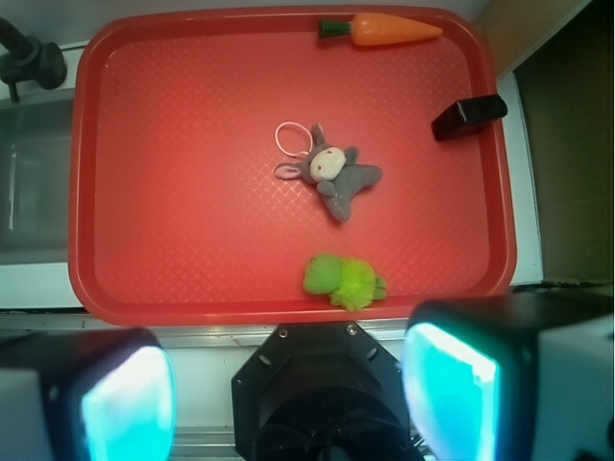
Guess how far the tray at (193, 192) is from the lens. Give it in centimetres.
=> ~30.0 centimetres.
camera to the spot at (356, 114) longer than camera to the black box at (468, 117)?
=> Yes.
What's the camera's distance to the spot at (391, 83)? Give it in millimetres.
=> ~314 millimetres.
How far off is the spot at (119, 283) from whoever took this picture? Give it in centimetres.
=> ~29.1 centimetres.
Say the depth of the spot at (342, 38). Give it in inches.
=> ~12.5 inches.
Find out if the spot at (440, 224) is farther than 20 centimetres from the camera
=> Yes.
